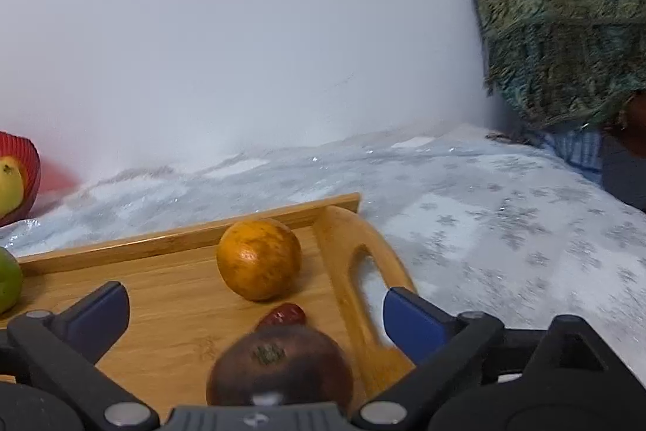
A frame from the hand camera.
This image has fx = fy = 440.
The large yellowish orange at [257, 254] width in inches?
Answer:
2.1
What's the as-the-crow-flies distance from the large yellowish orange at [257, 254] to the wooden tray at [185, 315] in inches?
Answer:
2.7
Of the large yellowish orange at [257, 254] and the lacy white cloth, which has the smaller depth?
Answer:
large yellowish orange
